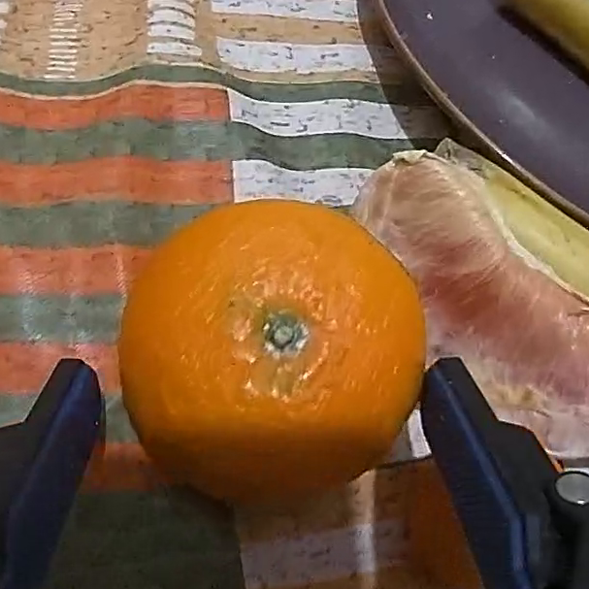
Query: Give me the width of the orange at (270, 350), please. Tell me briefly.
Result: The breadth of the orange at (270, 350) is about 57 mm.
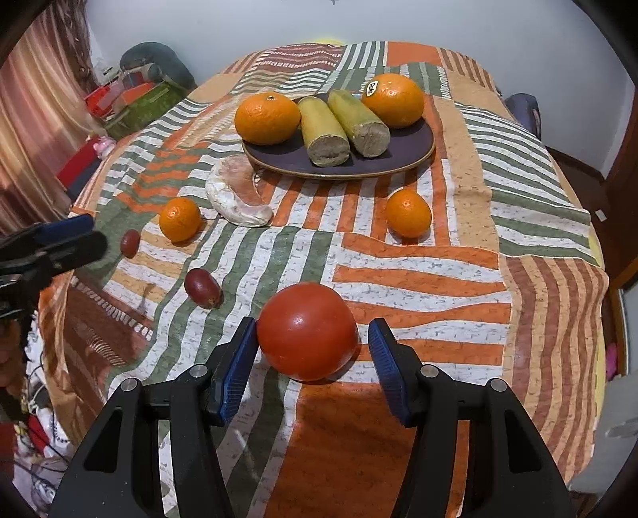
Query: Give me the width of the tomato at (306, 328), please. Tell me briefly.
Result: The breadth of the tomato at (306, 328) is about 43 mm.
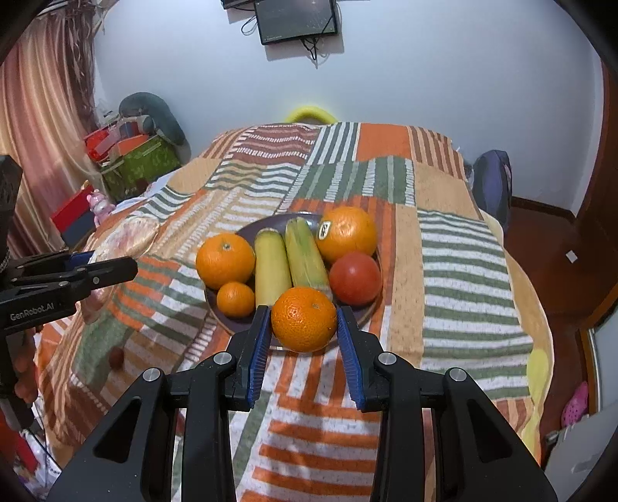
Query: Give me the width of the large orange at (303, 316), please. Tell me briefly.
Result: The breadth of the large orange at (303, 316) is about 31 mm.
